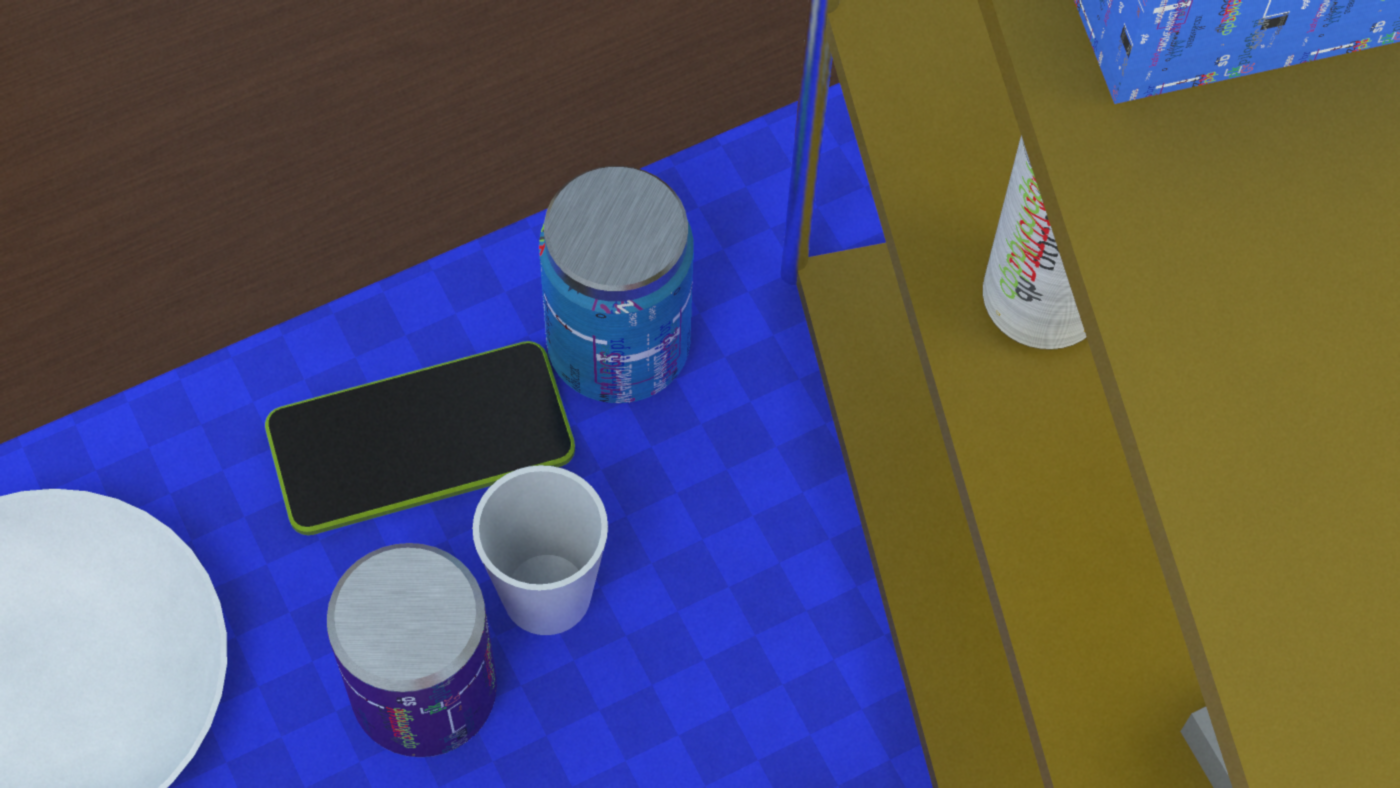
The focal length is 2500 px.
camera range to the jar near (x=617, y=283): 1.22 m
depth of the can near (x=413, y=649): 1.16 m
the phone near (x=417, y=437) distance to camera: 1.32 m
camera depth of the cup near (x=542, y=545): 1.29 m
